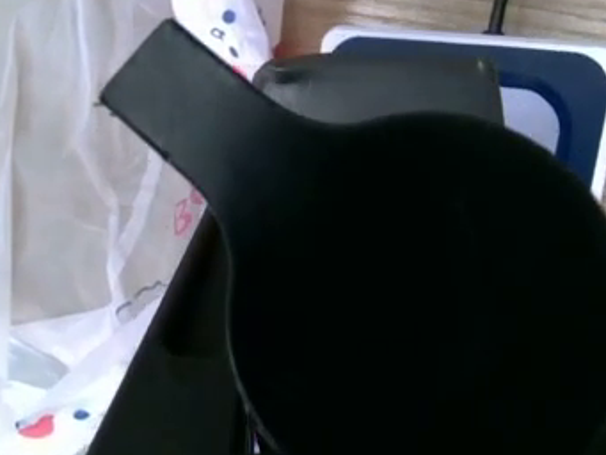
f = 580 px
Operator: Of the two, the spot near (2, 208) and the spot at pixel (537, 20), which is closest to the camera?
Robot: spot at pixel (537, 20)
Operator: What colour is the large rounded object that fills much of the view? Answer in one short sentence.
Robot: The large rounded object is black.
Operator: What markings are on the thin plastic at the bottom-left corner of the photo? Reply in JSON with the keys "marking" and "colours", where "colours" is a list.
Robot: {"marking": "spots", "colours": ["red", "blue"]}
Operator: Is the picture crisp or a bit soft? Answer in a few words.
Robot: A bit soft.
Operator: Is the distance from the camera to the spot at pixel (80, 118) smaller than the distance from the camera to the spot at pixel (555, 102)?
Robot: No
